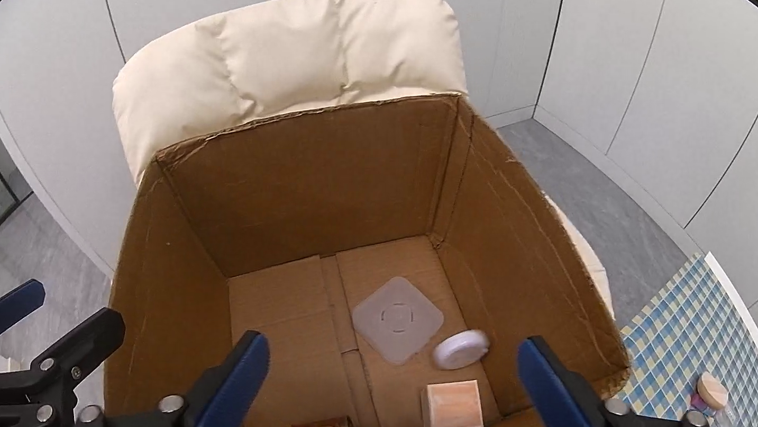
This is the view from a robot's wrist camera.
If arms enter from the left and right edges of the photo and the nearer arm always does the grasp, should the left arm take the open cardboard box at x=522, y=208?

no

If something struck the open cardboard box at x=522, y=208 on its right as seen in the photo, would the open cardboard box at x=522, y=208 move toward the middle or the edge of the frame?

the middle

